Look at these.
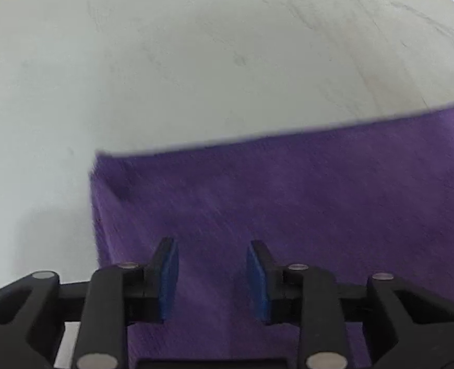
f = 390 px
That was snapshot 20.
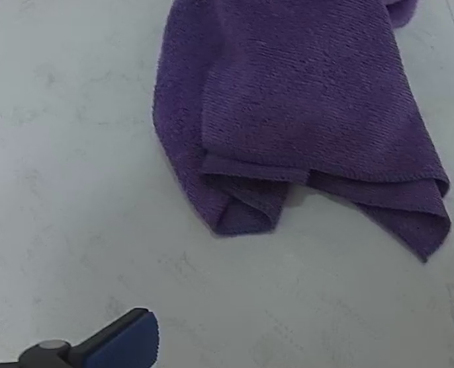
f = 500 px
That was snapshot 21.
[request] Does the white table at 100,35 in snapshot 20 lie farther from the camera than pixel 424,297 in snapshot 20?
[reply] yes
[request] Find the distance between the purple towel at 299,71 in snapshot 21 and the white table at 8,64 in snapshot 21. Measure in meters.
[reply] approx. 0.238 metres
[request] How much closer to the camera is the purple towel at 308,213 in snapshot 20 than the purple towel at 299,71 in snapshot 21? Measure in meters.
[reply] 0.045 metres
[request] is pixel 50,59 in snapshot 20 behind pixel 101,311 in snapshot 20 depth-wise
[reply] yes
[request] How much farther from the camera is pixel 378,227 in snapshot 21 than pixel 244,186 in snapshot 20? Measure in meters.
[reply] 0.054 metres
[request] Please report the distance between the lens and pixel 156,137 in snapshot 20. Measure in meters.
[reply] approx. 0.228 metres
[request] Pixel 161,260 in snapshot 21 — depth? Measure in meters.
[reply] approx. 0.277 metres
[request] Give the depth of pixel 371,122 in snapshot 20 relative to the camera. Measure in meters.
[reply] approx. 0.259 metres
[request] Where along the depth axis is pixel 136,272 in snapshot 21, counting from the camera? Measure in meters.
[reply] approx. 0.275 metres
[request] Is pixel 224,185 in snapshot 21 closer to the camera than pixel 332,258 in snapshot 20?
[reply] no
